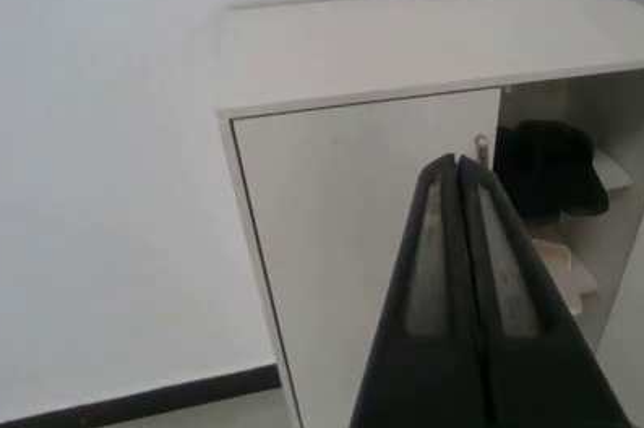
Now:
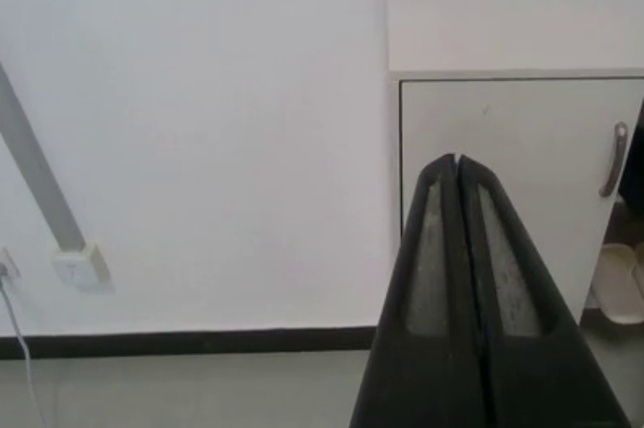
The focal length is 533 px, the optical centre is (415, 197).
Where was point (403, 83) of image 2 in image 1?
[234, 122]
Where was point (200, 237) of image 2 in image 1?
[48, 305]
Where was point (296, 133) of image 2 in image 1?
[144, 176]
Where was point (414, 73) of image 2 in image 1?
[244, 109]
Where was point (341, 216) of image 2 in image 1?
[213, 257]
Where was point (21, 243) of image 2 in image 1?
out of view
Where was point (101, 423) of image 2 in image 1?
out of view
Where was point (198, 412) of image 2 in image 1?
out of view
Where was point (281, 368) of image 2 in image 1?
out of view
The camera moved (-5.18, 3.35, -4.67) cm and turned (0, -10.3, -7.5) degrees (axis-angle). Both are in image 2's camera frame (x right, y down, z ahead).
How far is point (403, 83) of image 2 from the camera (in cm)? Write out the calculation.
Match in image 1: (234, 122)
Lens distortion: small
With the camera's turn undone = (234, 122) rotated by (0, 10.3, 7.5) degrees = (346, 109)
Disparity in x = 346 - 403 = -57 px
Pixels from centre = 346 - 415 = -69 px
Depth = (focal length · move right - pixels from centre · move ahead) / disparity = (533 · (-5.18) - (-69) · (-4.67)) / (-57) = (-2760.94 - 322.23) / (-57) = -3083.17 / (-57) = 54.1 cm
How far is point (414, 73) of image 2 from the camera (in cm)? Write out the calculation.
Match in image 1: (244, 109)
Lens distortion: small
With the camera's turn undone = (244, 109) rotated by (0, 10.3, 7.5) degrees = (357, 98)
Disparity in x = 357 - 414 = -57 px
Pixels from centre = 357 - 415 = -58 px
Depth = (focal length · move right - pixels from centre · move ahead) / disparity = (533 · (-5.18) - (-58) · (-4.67)) / (-57) = (-2760.94 - 270.86) / (-57) = -3031.8 / (-57) = 53.2 cm
